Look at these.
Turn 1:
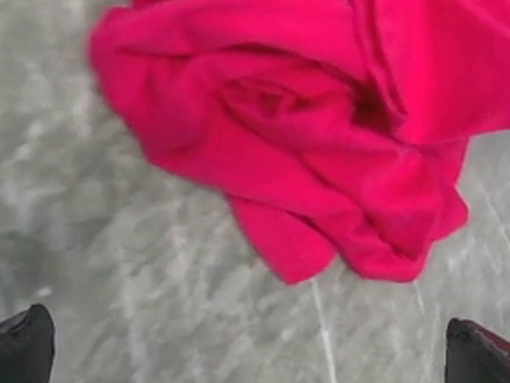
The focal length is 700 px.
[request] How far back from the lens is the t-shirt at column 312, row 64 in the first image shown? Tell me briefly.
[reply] I'd estimate 0.305 m.
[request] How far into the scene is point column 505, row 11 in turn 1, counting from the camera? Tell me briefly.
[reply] Roughly 0.326 m from the viewpoint.
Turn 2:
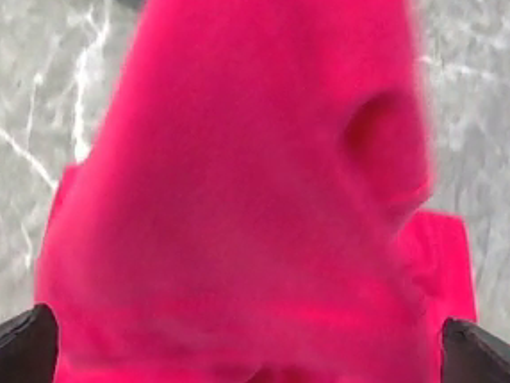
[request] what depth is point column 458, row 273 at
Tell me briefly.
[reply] Its depth is about 0.401 m.
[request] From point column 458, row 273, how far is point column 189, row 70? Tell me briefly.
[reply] Straight line: 0.324 m.
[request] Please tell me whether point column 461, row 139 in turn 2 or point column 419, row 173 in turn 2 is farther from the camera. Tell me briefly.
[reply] Point column 461, row 139 in turn 2 is farther.
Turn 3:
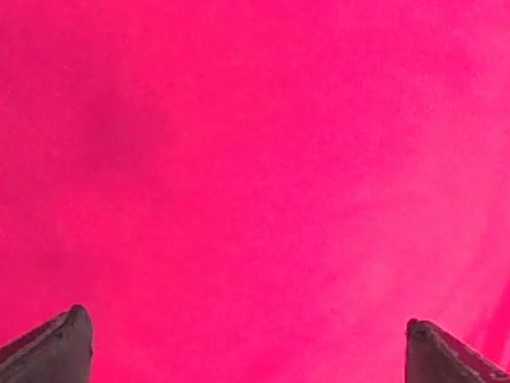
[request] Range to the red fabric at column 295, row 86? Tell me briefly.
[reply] 0.246 m from the camera.
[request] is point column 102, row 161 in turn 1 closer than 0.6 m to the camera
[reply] yes
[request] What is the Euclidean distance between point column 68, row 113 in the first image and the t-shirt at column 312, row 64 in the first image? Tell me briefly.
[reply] Roughly 0.105 m in a straight line.
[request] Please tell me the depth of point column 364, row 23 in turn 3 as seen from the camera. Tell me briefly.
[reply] Estimated at 0.249 m.
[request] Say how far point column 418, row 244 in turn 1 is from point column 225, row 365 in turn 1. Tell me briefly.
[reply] Best guess: 0.121 m.
